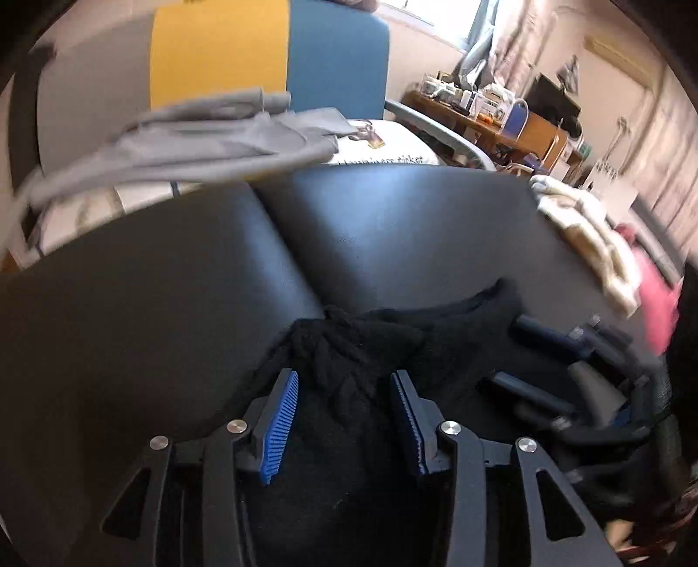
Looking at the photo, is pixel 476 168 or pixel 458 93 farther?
pixel 458 93

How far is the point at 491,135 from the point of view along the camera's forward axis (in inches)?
32.52

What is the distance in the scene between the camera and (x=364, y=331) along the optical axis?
0.469 feet

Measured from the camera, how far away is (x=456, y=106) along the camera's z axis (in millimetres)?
919

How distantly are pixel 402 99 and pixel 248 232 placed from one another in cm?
134.2

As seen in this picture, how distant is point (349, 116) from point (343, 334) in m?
0.865

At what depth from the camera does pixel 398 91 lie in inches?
39.49

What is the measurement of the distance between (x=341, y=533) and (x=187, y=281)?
18.3 centimetres

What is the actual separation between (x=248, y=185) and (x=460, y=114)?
1.119 meters

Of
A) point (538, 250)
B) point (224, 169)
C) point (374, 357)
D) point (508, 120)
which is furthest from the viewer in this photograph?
point (508, 120)

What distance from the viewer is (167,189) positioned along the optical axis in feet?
1.243

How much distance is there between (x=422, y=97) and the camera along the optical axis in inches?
38.46

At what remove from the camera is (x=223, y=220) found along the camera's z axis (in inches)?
8.52

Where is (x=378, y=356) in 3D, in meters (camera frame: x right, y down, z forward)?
(0.018, 0.028, 0.138)

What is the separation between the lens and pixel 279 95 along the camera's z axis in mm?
554

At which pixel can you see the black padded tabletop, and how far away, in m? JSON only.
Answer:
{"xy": [393, 227], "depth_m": 0.252}

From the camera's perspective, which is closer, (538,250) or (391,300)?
(391,300)

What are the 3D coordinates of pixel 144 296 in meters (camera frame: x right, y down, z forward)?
(-0.144, -0.005, 0.155)
